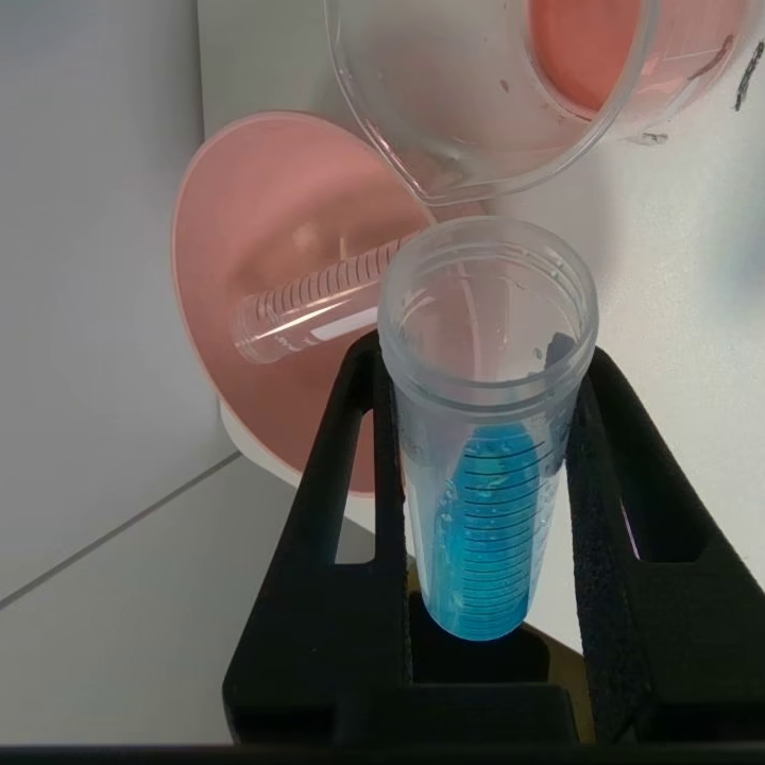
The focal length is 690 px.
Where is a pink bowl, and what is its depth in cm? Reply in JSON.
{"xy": [258, 211], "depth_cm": 29.2}
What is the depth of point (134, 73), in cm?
31.2
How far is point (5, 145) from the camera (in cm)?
27.6
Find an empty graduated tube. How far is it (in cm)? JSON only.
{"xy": [316, 308], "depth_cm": 28.3}
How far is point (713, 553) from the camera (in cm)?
7.8
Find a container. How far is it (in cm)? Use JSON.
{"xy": [482, 118], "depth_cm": 21.0}
